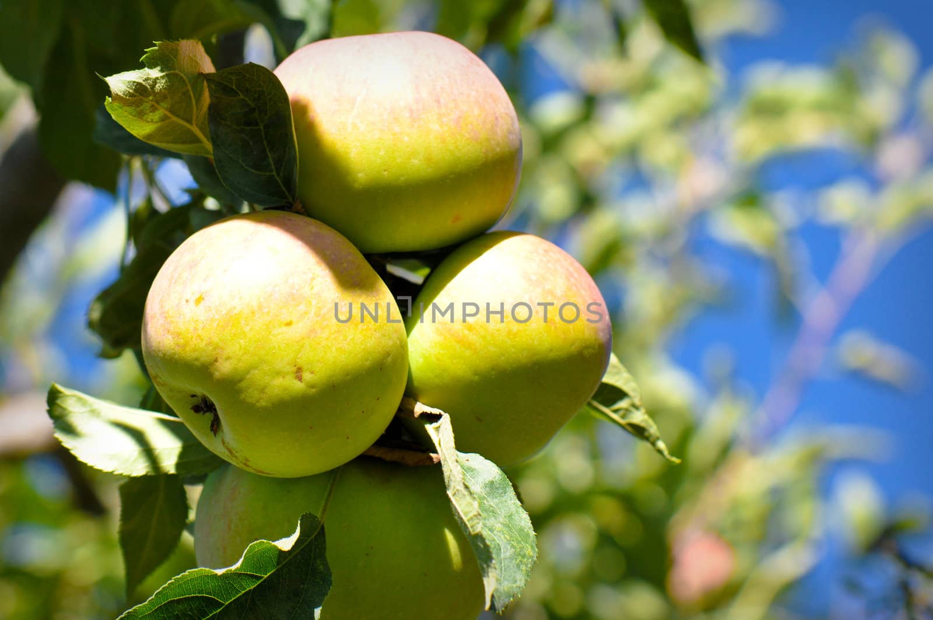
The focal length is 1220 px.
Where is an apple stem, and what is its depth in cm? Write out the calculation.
Location: (402, 456)
Edges: (364, 452), (439, 461)
Span in the image = √((439 − 364)² + (461 − 452)²) = 76 px
True span ≈ 2.2 cm
Depth = focal length × true span / span in the image = 1220 × 2.2 / 76 = 35.3 cm
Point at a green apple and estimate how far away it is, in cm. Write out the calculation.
Location: (275, 343)
Edges: (182, 245), (368, 444)
Span in the image = √((368 − 182)² + (444 − 245)²) = 272 px
True span ≈ 7.1 cm
Depth = focal length × true span / span in the image = 1220 × 7.1 / 272 = 31.8 cm
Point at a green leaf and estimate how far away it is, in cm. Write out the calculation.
Location: (486, 515)
Edges: (436, 409), (520, 592)
Span in the image = √((520 − 436)² + (592 − 409)²) = 201 px
True span ≈ 5.2 cm
Depth = focal length × true span / span in the image = 1220 × 5.2 / 201 = 31.6 cm
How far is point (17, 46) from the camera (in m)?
0.445
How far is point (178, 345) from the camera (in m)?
0.310
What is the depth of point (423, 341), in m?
0.345
